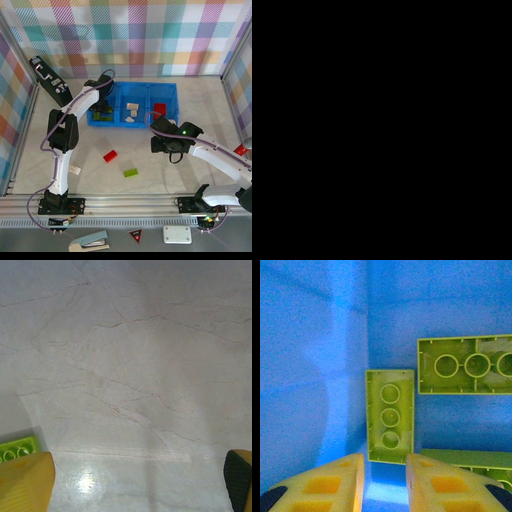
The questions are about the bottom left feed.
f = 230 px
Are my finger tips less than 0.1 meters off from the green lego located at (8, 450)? No.
